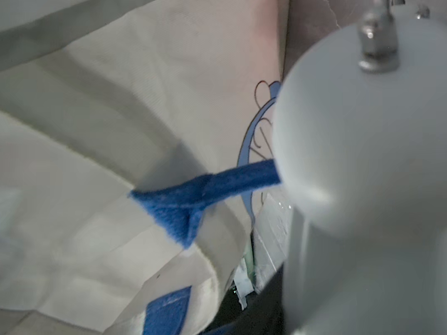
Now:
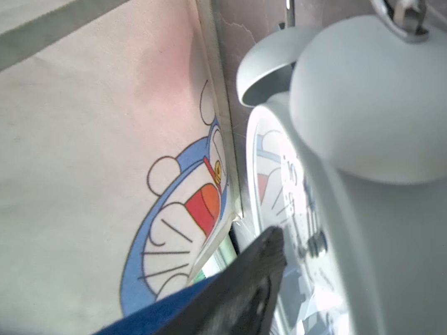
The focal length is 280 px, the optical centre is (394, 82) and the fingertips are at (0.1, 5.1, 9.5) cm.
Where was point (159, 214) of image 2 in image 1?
[258, 122]
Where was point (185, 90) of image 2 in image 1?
[275, 40]
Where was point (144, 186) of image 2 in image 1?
[253, 96]
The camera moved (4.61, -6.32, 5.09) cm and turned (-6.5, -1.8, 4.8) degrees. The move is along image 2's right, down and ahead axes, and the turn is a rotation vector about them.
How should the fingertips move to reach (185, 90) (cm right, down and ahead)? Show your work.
Match in image 1: (275, 40)
Lens distortion: small
With the camera's turn undone = (275, 40) rotated by (6.5, 1.8, -4.8) degrees = (278, 18)
Parallax in x = 278 - 185 = 93 px
Pixels from centre = 278 - 394 = -116 px
Depth = (focal length * move right - pixels from centre * move ahead) / parallax = (280 * 4.61 - (-116) * 5.09) / 93 = (1290.8 - (-590.44)) / 93 = 1881.24 / 93 = 20.2 cm
Right of the camera = (x - centre x) * depth / focal length = (185 - 394) * 20.2 / 280 = -15.1 cm
Down from the camera = (y - centre y) * depth / focal length = (90 - 82) * 20.2 / 280 = 0.6 cm
From the fingertips = (right, down, depth) - fingertips = (-15.1, 0.6, 20.2) - (0.1, 5.1, 9.5) = (-15.2, -4.5, 10.7) cm
Would the fingertips close on that exact spot? no
